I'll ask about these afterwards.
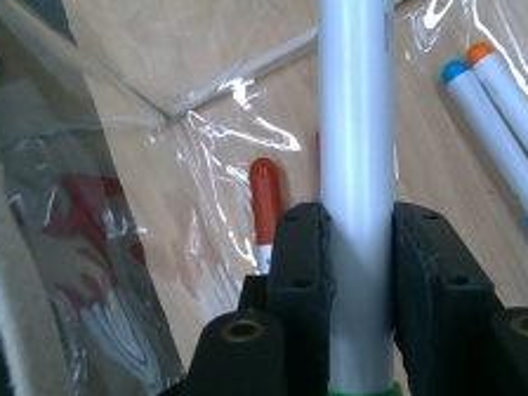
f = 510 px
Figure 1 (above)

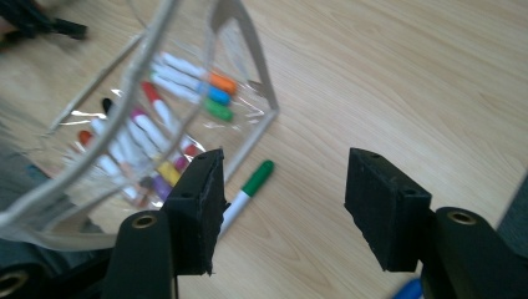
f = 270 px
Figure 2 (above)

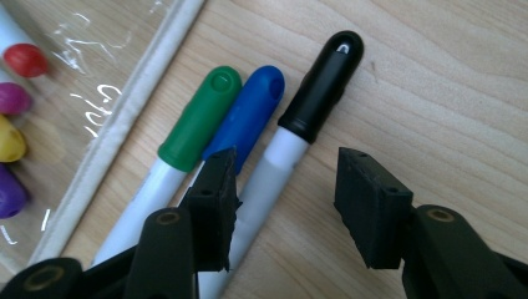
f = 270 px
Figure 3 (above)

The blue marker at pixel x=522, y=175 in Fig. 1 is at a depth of 9.5 inches.
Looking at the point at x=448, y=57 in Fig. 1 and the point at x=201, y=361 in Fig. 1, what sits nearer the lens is the point at x=201, y=361 in Fig. 1.
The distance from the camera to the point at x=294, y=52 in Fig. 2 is 14.6 inches.
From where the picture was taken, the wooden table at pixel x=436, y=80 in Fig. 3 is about 4.5 inches away.
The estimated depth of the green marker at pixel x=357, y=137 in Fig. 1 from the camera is 3.9 inches.
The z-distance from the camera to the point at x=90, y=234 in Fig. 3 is 5.1 inches.
